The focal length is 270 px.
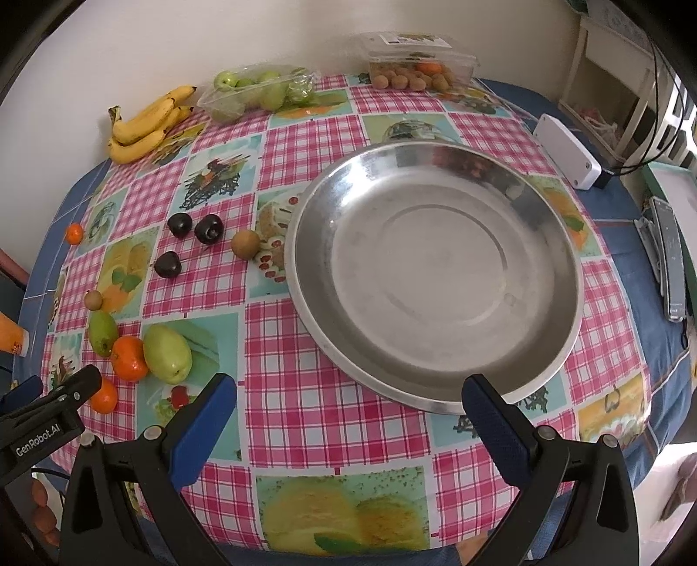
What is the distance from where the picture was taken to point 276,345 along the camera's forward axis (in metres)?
0.184

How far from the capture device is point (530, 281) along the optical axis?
18.3 centimetres

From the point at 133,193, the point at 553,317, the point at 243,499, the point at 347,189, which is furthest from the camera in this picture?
the point at 133,193

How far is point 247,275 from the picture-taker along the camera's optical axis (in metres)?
0.209

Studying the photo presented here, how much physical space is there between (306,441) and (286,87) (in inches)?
16.29

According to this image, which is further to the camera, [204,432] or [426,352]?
[426,352]

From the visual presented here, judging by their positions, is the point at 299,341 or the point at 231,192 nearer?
the point at 299,341

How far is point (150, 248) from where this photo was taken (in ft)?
0.779

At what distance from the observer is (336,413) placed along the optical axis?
0.533ft

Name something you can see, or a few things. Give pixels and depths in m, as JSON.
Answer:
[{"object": "bare steel plate", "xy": [436, 382], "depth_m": 0.155}]

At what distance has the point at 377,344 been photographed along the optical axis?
17.7 cm

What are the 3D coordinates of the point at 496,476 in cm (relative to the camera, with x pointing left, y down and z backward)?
(-10.0, 11.9, -12.9)

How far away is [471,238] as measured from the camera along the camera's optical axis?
206mm

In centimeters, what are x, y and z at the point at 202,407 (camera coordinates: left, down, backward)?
(5.0, 3.7, -7.6)

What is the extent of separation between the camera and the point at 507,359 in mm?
160

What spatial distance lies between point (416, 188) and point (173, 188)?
0.298 metres

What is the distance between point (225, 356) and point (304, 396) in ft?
0.226

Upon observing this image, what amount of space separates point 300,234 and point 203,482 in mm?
202
